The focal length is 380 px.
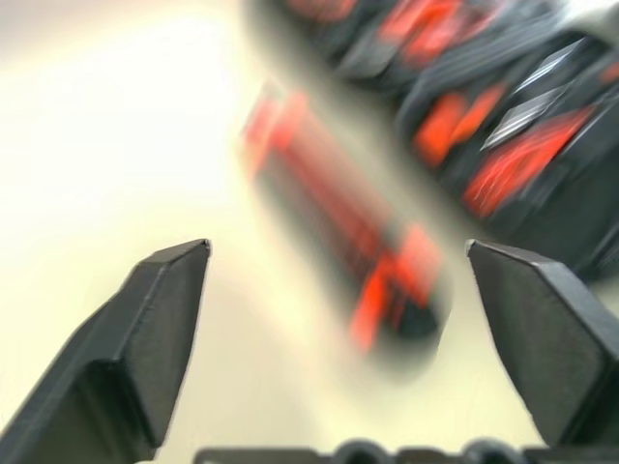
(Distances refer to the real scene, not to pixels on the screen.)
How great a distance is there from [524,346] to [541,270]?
1.6cm

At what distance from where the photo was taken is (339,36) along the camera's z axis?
21.1 centimetres

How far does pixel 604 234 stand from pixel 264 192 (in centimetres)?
15.9

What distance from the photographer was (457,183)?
183mm

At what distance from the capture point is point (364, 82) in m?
0.21

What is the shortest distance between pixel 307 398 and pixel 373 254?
6.1 cm

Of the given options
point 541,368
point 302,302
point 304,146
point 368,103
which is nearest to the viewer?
point 541,368

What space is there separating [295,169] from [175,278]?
11.0 cm

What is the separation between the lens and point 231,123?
19.3 cm

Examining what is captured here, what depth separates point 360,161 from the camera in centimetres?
19.4

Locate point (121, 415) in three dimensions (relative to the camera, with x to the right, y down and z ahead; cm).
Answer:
(-3.1, 3.0, 6.3)

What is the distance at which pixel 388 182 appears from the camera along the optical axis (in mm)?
190

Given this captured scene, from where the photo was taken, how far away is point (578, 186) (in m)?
0.18

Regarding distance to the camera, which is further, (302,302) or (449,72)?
(449,72)

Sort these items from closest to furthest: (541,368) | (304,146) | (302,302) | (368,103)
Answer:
(541,368)
(302,302)
(304,146)
(368,103)

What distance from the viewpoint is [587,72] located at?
0.698ft

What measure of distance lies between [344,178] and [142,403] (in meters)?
0.13

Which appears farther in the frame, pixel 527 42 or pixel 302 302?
pixel 527 42

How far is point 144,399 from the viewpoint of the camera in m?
0.07

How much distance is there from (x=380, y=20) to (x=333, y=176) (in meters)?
0.11

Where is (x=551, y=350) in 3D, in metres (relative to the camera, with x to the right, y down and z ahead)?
(0.045, 0.022, 0.069)

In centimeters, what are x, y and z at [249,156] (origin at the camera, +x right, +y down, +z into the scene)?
(-2.8, -3.7, 18.5)

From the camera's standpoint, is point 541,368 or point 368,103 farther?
point 368,103
